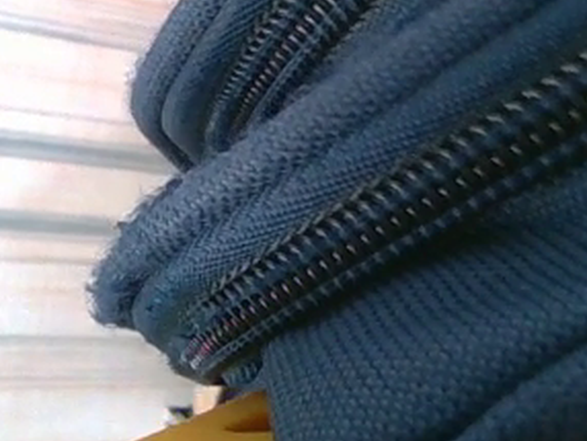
Find the distance between point (386, 130) and the camera. (in millimetres) No need to be exact. Don't use digits.
sixty-four millimetres
Point (150, 417): more than 1000 millimetres from the lens or not?
no
How far is point (241, 245) from me, looking through this camera? (in millimetres) No need to be exact. Don't use digits.
sixty-eight millimetres
